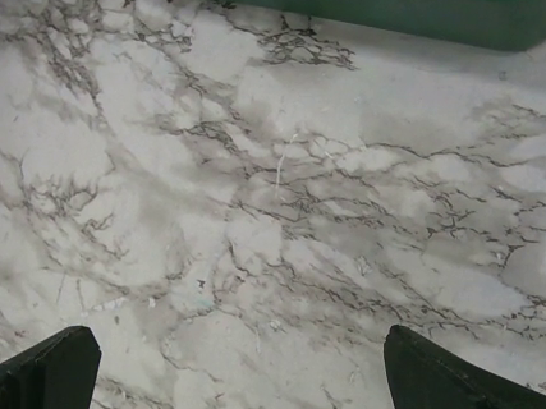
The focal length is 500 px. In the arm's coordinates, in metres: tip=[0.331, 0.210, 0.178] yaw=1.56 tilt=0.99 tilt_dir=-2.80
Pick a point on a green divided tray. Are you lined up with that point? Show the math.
Green divided tray: at (490, 17)
Where the gripper would land, going straight down: (377, 312)
Gap right in the image ≈ 0.068 m
Gap up in the image ≈ 0.127 m
Image right, in the arm's axes = (cos(yaw), sin(yaw)) = (cos(1.56), sin(1.56)) = (0.011, 1.000)
Image up, in the arm's axes = (-sin(yaw), cos(yaw)) = (-1.000, 0.011)
Move = gap right × image right + gap up × image up = 0.068 × (0.011, 1.000) + 0.127 × (-1.000, 0.011) = (-0.126, 0.069) m
New position = tip + move = (0.331, 0.210) + (-0.126, 0.069) = (0.205, 0.279) m
Length of the move = √((-0.126)² + 0.069²) = 0.144 m
Lined up (within 0.02 m)? 0.144 ≥ 0.02, so no
